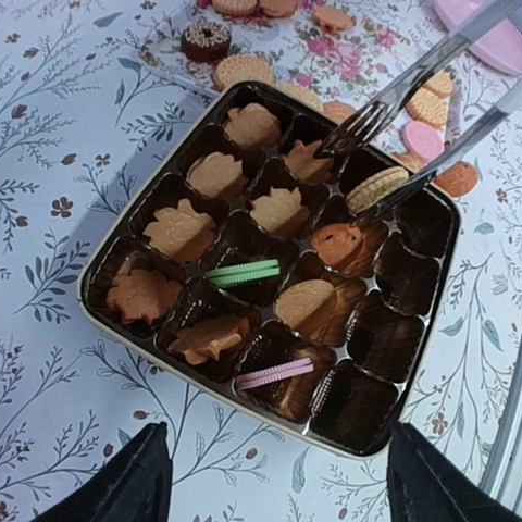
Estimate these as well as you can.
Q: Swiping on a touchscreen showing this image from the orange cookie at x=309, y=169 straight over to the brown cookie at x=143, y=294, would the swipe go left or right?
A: left
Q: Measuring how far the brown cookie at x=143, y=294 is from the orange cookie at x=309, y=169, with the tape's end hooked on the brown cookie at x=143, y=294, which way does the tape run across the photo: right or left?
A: right
